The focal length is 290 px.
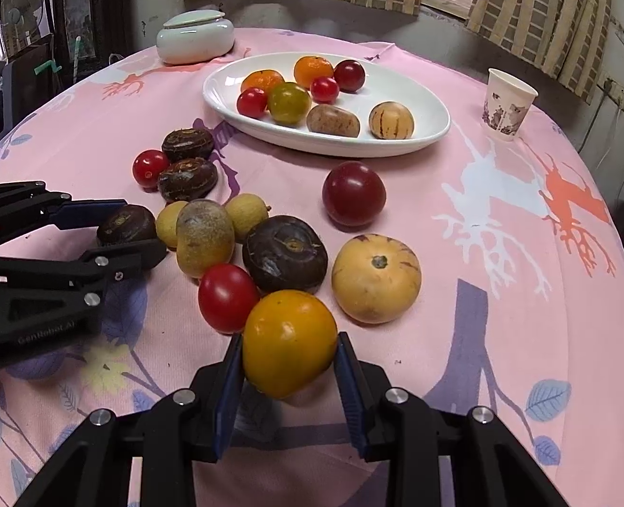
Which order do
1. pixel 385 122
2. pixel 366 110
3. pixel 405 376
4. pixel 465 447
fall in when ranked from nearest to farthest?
pixel 465 447, pixel 405 376, pixel 385 122, pixel 366 110

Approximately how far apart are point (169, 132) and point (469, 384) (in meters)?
0.31

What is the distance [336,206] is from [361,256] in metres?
0.05

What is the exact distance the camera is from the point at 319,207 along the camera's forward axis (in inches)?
7.71

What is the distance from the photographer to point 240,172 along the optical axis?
208 mm

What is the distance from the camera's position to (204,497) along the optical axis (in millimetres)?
87

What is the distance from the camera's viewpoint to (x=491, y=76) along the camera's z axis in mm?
268

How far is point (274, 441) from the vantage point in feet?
0.36

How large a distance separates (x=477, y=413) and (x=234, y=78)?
36.4cm

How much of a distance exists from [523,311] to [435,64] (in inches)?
21.29

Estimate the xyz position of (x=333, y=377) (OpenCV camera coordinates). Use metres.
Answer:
(0.011, 0.058, 0.129)

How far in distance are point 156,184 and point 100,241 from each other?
0.06m

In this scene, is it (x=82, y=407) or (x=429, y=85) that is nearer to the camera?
(x=82, y=407)

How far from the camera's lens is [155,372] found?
4.69 inches

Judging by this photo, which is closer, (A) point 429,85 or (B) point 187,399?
(B) point 187,399

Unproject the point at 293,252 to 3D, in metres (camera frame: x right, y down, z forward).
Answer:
(-0.009, -0.001, 0.144)

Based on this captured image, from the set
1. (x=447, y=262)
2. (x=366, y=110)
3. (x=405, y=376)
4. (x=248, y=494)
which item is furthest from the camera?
(x=366, y=110)

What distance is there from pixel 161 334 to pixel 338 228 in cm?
12.3

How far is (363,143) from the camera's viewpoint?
193 millimetres

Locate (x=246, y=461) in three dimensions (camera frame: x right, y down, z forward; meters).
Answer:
(-0.027, 0.090, 0.101)

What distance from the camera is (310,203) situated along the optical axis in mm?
197

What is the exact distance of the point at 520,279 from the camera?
0.565ft
